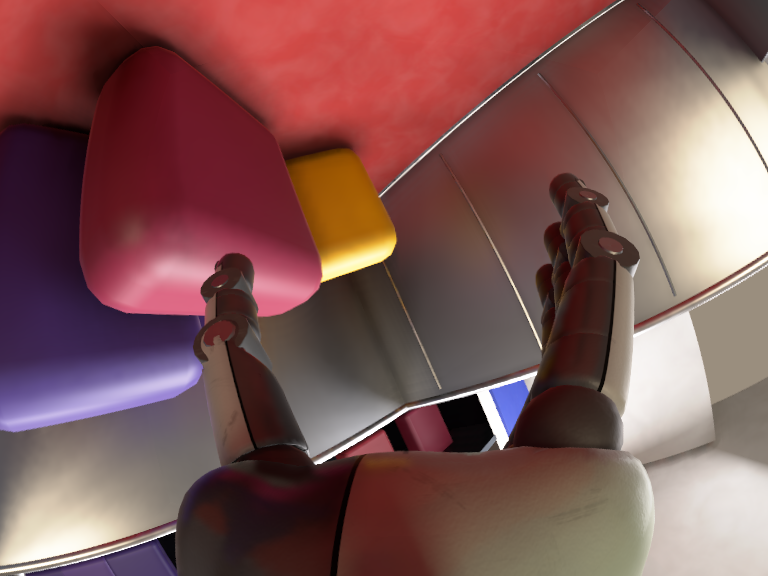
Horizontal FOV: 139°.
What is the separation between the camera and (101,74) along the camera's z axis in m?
0.144

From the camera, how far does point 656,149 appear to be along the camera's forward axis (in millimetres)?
282

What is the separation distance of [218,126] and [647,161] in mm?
490

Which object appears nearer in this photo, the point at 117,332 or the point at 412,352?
the point at 117,332

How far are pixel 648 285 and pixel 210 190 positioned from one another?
49.1 centimetres

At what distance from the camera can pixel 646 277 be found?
0.325 m

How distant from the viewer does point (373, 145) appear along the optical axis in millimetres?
443

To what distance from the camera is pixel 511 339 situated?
48.3 centimetres

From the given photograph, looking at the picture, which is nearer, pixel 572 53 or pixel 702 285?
pixel 702 285

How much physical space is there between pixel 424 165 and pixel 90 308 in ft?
1.758

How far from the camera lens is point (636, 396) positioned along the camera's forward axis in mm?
1824

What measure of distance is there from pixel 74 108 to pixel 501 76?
525 mm

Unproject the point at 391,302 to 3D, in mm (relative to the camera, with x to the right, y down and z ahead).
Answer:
(15, 30, 651)

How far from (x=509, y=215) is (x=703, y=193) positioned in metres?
0.304

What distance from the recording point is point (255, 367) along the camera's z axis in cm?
8.2

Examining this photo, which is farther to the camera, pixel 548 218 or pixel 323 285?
pixel 323 285

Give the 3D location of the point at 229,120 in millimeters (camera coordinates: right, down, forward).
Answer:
(-128, -139, 215)

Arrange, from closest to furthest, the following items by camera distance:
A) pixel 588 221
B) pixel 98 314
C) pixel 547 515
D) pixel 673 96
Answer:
pixel 547 515 < pixel 588 221 < pixel 98 314 < pixel 673 96

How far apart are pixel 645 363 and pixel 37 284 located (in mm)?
2812

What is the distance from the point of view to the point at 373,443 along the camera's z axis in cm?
168.4

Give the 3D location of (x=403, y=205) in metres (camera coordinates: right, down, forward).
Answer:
(0.037, -0.158, 0.592)

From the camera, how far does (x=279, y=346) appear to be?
1.781 feet

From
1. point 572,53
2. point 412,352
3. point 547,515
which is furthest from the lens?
point 412,352
